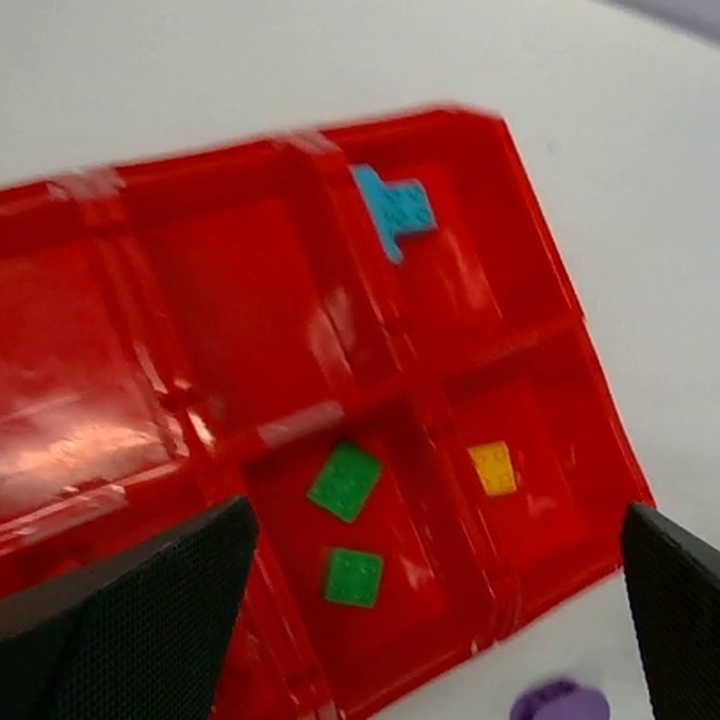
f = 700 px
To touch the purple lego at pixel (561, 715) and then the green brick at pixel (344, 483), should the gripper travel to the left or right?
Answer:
left
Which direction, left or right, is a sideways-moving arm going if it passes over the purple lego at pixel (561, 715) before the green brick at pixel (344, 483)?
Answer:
left
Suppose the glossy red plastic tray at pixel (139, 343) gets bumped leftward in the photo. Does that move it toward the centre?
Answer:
no
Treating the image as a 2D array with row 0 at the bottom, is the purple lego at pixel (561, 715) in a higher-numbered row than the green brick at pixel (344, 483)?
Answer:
no
